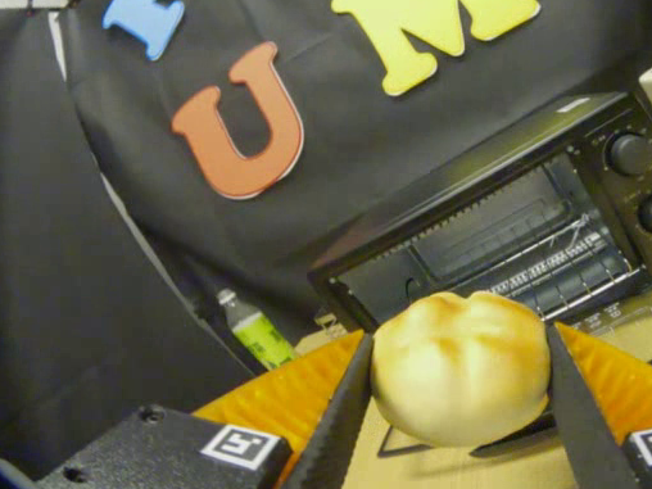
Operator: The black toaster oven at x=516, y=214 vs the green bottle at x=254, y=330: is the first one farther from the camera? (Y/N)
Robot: N
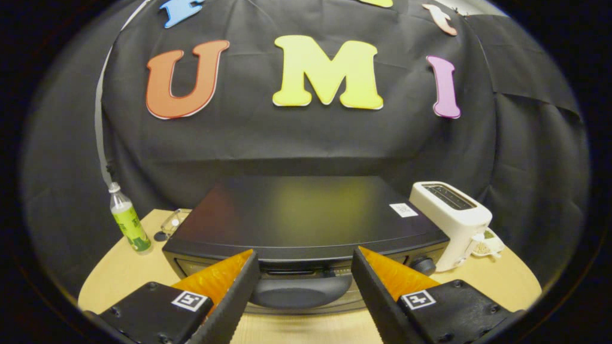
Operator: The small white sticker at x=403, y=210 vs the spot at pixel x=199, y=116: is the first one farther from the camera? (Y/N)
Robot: N
